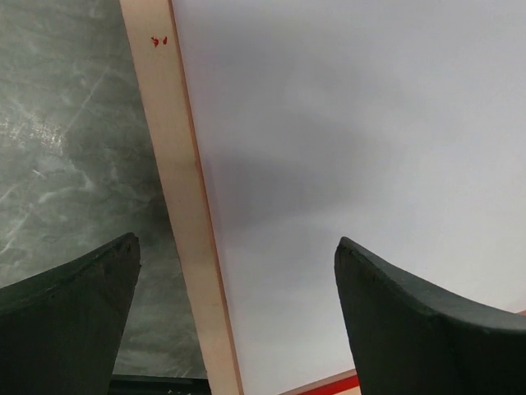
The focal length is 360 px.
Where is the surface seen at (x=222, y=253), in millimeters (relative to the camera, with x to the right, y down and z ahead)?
(-21, 29, 183)

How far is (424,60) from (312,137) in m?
0.07

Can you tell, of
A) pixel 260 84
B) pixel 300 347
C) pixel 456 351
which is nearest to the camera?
pixel 456 351

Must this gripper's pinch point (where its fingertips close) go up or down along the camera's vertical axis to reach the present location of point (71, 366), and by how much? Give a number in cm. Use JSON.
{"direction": "down", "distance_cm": 2.6}

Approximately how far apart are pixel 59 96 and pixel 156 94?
42mm

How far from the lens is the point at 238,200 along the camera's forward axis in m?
0.18

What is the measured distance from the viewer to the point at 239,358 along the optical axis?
0.22 metres

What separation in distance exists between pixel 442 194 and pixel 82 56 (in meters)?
0.20

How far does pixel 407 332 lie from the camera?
0.267 feet

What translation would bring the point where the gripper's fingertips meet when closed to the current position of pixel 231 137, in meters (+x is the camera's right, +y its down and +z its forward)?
(-0.004, -0.046, 0.014)

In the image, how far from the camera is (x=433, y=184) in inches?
8.05

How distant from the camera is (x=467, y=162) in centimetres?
21.0

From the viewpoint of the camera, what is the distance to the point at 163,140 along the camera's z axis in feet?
0.45

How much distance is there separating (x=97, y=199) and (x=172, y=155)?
47mm

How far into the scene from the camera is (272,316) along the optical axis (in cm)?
21.1

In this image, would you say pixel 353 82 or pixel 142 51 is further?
pixel 353 82

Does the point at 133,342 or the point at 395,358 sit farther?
the point at 133,342

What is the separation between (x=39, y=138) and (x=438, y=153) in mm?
195

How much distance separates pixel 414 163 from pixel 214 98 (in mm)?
113

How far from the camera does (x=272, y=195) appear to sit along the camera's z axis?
0.18m

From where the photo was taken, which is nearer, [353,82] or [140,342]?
[353,82]

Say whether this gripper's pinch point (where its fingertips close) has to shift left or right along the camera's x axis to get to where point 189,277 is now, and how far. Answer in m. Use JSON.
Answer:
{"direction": "left", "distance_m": 0.025}

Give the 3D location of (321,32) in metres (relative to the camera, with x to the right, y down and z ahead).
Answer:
(0.025, -0.071, 0.155)

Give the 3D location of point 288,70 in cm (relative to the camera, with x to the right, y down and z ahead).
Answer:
(1.1, -5.6, 15.7)

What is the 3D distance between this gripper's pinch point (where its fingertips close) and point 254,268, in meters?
0.05

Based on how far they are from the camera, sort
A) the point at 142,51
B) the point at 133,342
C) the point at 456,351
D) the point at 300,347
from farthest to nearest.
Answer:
the point at 300,347 > the point at 133,342 > the point at 142,51 > the point at 456,351

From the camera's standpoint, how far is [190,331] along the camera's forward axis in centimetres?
20.9
